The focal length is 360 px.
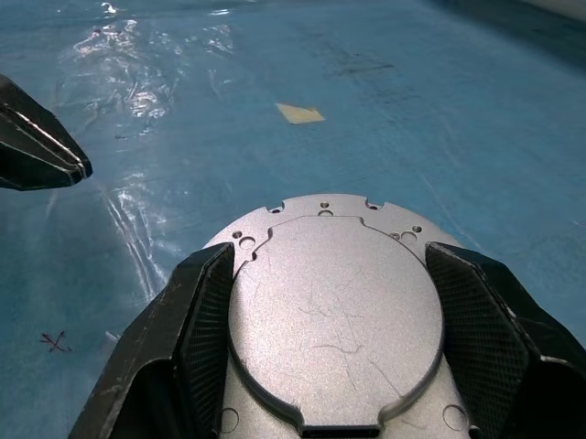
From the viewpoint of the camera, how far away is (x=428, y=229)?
112 millimetres

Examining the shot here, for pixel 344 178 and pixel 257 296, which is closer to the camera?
pixel 257 296

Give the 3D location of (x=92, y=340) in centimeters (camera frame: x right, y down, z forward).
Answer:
(-7.1, 4.3, 12.8)

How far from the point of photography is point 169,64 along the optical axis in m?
0.294

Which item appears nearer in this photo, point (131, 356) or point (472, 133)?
point (131, 356)

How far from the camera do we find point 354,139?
0.233 meters

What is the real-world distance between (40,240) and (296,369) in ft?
0.465

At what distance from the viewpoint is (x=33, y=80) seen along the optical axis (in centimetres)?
26.0

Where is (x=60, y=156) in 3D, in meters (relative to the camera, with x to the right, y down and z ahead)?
(-0.062, -0.018, 0.097)

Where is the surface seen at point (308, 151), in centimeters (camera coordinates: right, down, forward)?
(1.2, -4.3, 22.0)

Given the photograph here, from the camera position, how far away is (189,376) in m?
0.064

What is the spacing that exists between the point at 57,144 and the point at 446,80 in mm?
303

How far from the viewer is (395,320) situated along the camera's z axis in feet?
0.275

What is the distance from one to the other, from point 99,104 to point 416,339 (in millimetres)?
250

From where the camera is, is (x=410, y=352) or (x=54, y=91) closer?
(x=410, y=352)

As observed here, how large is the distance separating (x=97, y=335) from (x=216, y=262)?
74mm

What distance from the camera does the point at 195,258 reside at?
0.090 meters

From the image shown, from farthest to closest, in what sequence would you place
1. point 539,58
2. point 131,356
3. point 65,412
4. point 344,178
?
1. point 539,58
2. point 344,178
3. point 65,412
4. point 131,356

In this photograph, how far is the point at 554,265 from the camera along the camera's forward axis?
0.168 m

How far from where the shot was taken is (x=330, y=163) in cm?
21.3

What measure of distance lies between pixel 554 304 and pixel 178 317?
0.161 m

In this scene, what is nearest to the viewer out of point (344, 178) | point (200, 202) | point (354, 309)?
point (354, 309)

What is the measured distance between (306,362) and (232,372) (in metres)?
0.019
